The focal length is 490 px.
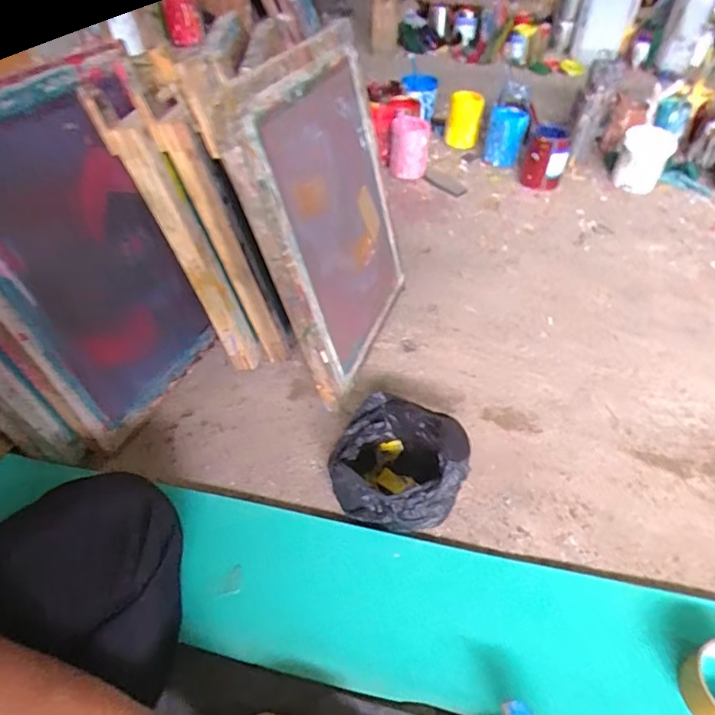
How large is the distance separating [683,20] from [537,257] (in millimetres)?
1469

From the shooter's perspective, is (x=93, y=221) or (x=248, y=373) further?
(x=248, y=373)

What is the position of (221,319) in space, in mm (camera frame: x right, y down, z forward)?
(-214, -59, 771)

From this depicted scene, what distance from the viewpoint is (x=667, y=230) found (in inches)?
45.69

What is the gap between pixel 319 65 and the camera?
0.670 meters

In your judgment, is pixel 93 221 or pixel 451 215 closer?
pixel 93 221

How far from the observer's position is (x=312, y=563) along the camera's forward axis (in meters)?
0.610

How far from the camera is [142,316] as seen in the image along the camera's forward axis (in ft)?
2.533

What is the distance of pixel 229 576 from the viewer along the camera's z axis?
59.0 centimetres

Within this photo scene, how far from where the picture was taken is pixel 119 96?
0.608 metres

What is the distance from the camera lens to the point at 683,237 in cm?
114.2

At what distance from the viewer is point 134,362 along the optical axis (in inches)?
29.88

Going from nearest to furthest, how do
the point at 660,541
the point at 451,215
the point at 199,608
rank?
the point at 199,608 < the point at 660,541 < the point at 451,215

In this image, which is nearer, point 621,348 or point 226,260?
point 226,260

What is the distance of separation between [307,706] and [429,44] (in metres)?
2.373

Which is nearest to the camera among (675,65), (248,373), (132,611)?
(132,611)

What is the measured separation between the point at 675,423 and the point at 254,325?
2.275 feet

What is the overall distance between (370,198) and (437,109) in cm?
97.8

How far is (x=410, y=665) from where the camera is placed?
532 mm

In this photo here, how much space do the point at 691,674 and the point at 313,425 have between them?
21.16 inches

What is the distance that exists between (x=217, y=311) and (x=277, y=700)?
51.6 centimetres

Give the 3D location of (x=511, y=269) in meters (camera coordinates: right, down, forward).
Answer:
(0.328, -0.187, 1.043)

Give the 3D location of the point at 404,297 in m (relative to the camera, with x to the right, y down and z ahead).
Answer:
(0.092, -0.118, 0.966)
